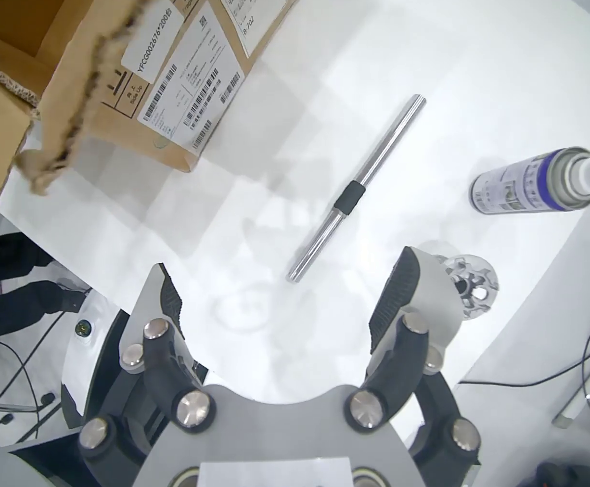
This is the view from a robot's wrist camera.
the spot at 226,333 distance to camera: 28.8 cm.
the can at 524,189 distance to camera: 16.8 cm.
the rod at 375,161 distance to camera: 24.2 cm.
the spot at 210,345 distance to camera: 29.2 cm.
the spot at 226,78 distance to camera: 22.5 cm.
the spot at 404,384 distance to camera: 6.9 cm.
